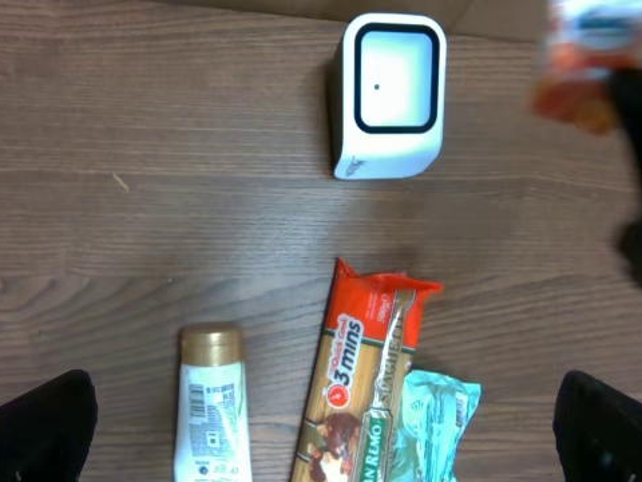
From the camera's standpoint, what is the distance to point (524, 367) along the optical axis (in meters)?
0.429

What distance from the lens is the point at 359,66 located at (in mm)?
347

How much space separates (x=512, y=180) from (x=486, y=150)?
0.042 m

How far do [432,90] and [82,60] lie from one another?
0.308m

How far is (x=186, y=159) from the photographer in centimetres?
38.9

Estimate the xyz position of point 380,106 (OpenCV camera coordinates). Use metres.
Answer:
(0.048, -0.110, 0.356)

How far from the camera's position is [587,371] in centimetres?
44.2

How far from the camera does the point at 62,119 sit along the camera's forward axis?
1.222 feet

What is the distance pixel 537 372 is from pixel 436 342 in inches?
4.41

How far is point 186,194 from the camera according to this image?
38.5 centimetres

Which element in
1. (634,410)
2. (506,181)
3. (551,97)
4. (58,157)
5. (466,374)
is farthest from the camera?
(506,181)

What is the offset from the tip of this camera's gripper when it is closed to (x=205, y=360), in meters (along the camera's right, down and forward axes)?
(-0.087, 0.057, 0.236)

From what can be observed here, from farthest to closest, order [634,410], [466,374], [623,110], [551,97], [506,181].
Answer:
[506,181] > [466,374] > [551,97] > [623,110] > [634,410]

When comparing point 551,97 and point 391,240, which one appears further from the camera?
point 391,240

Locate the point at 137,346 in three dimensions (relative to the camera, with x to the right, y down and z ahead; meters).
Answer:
(-0.154, 0.088, 0.361)

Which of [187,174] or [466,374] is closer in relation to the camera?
[187,174]

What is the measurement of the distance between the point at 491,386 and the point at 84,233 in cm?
39.7

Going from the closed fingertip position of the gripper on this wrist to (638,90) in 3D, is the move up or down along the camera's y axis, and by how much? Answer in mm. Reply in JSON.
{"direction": "up", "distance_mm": 106}

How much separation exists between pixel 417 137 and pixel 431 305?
0.525 ft

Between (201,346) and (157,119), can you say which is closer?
(201,346)

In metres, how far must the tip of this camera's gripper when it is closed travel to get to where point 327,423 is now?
0.284

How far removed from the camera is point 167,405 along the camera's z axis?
1.182 feet

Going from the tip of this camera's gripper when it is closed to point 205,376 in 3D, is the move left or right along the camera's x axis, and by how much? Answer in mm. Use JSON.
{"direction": "left", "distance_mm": 86}

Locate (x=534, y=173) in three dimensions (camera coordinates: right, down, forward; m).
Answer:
(0.226, -0.072, 0.459)

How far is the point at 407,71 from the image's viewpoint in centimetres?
35.5

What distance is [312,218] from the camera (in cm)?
40.5

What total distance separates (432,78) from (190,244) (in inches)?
9.82
